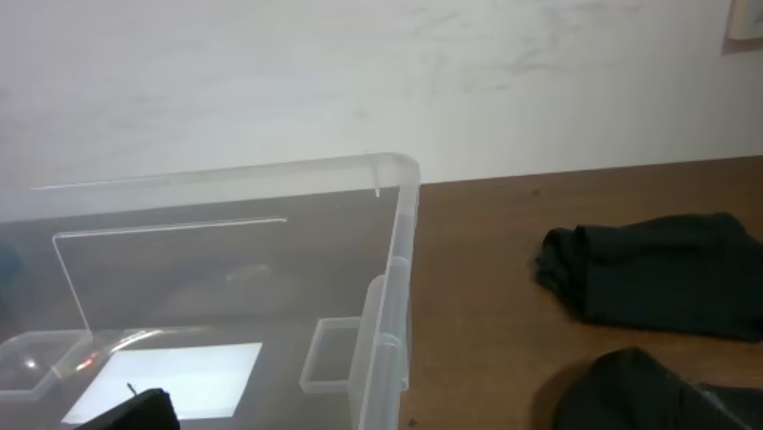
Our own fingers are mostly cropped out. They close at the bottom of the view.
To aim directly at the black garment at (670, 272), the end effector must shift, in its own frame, down.
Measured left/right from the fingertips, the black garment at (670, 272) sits 19.9cm to the right.
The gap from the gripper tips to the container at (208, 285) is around 32.8cm.
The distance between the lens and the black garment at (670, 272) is 35.7cm.
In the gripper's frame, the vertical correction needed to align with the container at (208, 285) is 12.2cm down.
